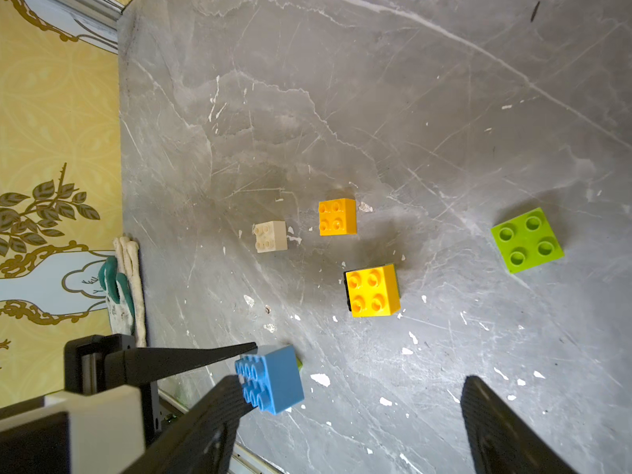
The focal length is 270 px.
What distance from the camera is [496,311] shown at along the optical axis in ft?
0.609

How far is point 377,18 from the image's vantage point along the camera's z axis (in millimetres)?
247

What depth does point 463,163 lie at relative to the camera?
0.200m

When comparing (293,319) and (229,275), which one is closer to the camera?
(293,319)

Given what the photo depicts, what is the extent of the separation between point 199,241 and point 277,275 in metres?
0.179

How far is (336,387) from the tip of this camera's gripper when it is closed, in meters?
0.210

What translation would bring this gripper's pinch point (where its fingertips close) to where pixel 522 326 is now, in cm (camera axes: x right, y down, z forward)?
(13.7, 0.9, 8.1)

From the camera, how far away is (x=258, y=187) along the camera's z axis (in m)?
0.356

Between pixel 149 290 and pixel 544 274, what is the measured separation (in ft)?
2.092

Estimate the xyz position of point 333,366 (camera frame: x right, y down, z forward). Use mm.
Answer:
(20, 128, 283)

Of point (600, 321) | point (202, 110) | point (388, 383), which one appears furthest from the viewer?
point (202, 110)

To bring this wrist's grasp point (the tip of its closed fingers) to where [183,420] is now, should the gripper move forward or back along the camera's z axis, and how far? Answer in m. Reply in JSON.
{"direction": "back", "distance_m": 0.018}

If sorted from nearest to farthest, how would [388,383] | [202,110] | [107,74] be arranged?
[388,383], [202,110], [107,74]

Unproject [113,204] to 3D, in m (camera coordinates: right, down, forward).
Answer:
(-0.463, -0.069, 0.675)

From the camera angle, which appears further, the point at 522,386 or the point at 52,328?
the point at 52,328

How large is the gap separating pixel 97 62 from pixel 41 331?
21.41 inches

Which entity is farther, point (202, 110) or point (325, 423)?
point (202, 110)

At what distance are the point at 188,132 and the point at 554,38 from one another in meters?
0.474

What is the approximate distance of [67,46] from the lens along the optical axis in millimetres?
624

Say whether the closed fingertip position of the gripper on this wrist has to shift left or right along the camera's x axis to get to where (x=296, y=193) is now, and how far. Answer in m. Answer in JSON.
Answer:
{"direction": "left", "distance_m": 0.032}

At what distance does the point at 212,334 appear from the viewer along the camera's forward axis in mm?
430

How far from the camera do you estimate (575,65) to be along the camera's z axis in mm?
156

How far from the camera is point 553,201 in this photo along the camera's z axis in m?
0.163

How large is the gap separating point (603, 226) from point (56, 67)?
2.967 ft

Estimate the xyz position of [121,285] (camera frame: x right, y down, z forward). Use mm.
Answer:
(-384, 90, 581)

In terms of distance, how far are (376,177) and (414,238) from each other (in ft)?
0.215

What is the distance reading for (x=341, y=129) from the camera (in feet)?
0.897
